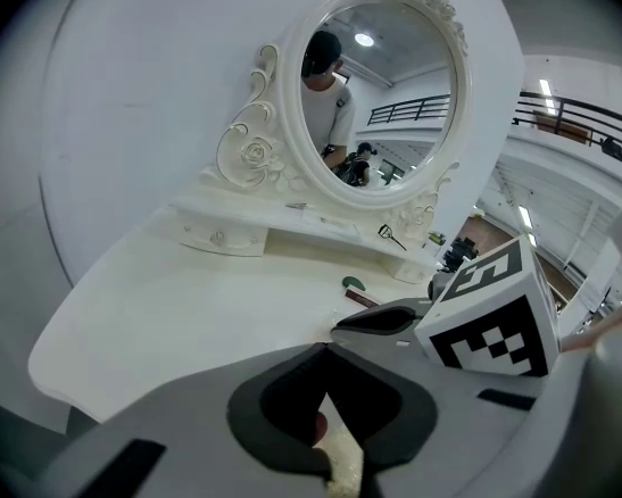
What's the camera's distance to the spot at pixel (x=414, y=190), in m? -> 0.448 meters.
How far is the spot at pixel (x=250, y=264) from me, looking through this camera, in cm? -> 32.7 centimeters.
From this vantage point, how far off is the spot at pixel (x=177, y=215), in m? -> 0.270 meters.
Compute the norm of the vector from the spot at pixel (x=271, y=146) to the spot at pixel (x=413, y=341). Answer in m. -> 0.404 meters.
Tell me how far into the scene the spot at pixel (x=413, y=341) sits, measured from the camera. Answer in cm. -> 10.5 centimeters.
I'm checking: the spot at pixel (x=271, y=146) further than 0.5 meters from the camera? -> No.
